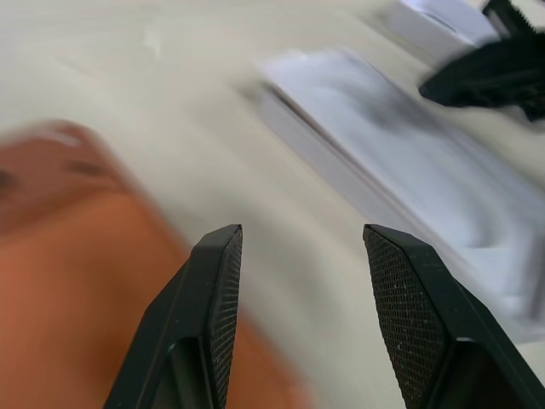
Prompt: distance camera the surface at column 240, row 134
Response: approx. 19.1 cm

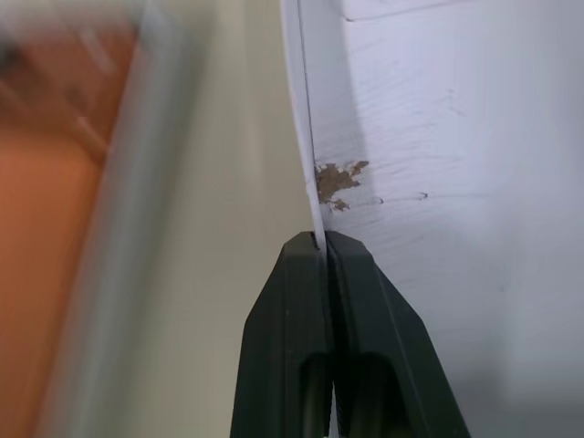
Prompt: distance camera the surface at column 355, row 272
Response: approx. 7.1 cm

